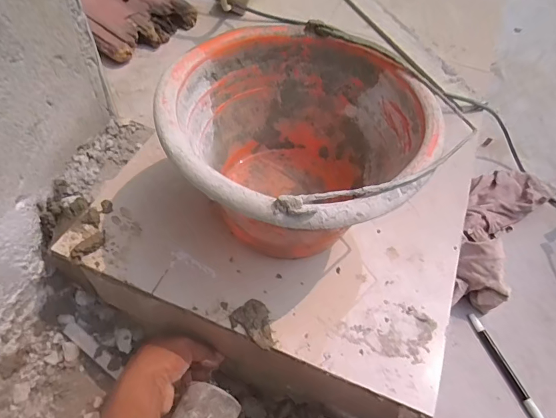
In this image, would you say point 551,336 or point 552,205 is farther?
point 552,205

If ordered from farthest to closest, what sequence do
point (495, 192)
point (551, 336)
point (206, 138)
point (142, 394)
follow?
point (495, 192), point (551, 336), point (206, 138), point (142, 394)

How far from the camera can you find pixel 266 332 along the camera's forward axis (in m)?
0.397

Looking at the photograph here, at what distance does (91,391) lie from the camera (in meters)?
0.503

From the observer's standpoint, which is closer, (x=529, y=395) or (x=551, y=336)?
(x=529, y=395)

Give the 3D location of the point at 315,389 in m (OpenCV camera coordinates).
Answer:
(0.043, 0.209, 0.457)

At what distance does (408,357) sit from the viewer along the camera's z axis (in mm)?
394

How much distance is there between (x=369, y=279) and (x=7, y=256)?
41.2cm

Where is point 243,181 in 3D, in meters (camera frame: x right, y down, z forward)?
(-0.043, -0.035, 0.496)

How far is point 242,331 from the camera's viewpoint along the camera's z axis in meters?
0.397

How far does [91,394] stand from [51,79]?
384 millimetres

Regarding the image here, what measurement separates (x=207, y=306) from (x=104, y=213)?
0.169 m

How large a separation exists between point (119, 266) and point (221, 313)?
125 millimetres

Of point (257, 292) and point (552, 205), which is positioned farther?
point (552, 205)

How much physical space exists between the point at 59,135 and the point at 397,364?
0.449 meters

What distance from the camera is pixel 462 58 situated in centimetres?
67.8

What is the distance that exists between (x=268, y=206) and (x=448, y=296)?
0.261 m

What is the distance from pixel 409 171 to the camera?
317 millimetres

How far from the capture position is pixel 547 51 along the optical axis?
2.857 ft

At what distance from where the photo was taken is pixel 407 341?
402mm

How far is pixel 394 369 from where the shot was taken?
1.265ft

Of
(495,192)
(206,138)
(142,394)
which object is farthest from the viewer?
(495,192)

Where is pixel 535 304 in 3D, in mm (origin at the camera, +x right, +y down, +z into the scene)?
(358, 132, 548)
